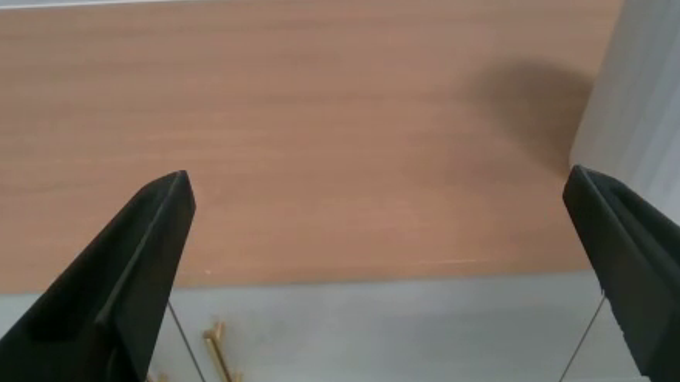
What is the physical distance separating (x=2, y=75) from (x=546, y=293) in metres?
0.707

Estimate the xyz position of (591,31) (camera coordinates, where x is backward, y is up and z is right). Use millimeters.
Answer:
(-718, 228, 360)

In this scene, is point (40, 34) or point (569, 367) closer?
point (569, 367)

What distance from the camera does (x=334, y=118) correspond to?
56.8 centimetres

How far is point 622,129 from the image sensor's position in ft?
1.314

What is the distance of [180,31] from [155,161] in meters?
0.312

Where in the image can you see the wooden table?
(238, 124)

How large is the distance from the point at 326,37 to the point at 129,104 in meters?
0.287

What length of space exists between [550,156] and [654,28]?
0.178 m

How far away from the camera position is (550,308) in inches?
18.01

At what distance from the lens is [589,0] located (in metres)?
0.802

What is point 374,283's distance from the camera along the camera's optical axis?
40.8 centimetres

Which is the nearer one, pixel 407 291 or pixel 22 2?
pixel 407 291

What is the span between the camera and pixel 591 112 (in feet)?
1.454

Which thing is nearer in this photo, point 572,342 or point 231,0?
point 572,342

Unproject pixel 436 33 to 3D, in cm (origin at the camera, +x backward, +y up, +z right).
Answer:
(-73.3, 22.8, 14.0)

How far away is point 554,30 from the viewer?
0.736 metres

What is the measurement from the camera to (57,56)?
69.4 centimetres
